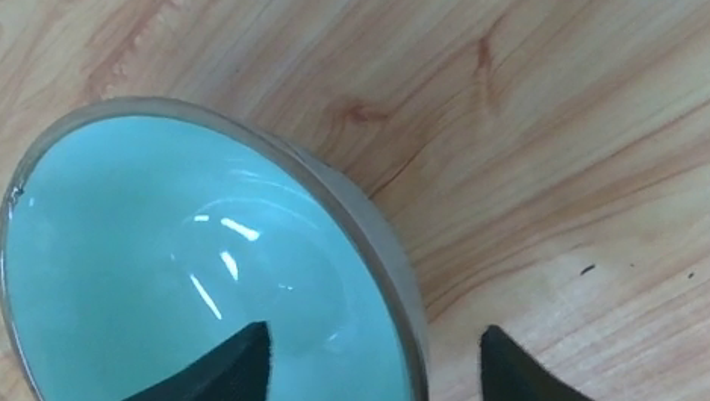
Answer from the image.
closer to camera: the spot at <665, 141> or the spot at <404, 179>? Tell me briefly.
the spot at <665, 141>
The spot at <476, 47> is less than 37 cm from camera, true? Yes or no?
Yes.
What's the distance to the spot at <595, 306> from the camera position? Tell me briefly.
Roughly 17.0 cm.
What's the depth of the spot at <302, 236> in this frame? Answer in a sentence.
Its depth is about 18.1 cm.
